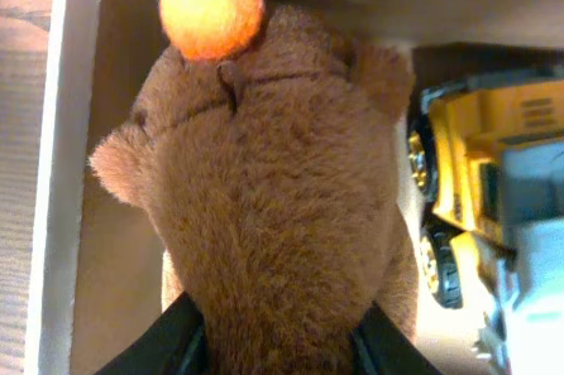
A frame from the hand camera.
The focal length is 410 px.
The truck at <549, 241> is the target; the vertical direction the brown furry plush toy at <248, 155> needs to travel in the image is down.
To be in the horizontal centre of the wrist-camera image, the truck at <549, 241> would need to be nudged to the left.
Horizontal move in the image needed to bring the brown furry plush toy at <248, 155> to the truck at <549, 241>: right.
